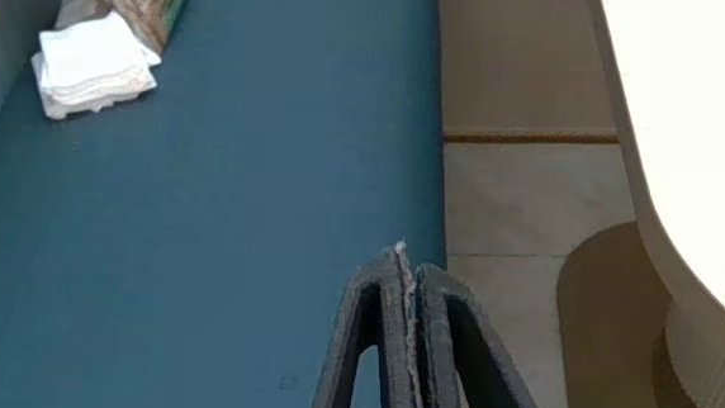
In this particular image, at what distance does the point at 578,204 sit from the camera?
1575 mm

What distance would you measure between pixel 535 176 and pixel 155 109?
861mm

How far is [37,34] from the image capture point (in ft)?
3.76

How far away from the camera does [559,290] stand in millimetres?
1369

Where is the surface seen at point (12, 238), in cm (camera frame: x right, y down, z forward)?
(-36.5, 3.6, 84.5)

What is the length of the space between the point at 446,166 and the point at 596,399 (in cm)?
62.6

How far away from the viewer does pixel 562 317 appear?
1.32m

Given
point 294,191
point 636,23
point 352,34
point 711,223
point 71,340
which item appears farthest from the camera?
point 352,34

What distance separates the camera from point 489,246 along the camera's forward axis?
4.925ft

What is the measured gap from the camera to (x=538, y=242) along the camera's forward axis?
1.50 m

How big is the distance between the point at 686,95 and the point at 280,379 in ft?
1.31

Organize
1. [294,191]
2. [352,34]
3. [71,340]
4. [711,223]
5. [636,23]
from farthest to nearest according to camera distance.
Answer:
1. [352,34]
2. [294,191]
3. [71,340]
4. [636,23]
5. [711,223]

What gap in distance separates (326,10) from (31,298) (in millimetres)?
591

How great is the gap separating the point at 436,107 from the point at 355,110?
10.6 cm

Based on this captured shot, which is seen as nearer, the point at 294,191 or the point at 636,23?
the point at 636,23

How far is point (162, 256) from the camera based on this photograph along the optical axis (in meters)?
0.81

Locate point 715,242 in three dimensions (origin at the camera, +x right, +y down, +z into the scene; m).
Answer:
(0.151, 0.017, 0.360)

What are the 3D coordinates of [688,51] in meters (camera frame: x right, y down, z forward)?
(0.178, -0.082, 0.475)

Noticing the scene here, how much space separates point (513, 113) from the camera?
169.4cm

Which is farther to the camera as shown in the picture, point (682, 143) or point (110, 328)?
point (110, 328)

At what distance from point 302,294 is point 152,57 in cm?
46.4

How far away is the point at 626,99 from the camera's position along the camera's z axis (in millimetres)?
442
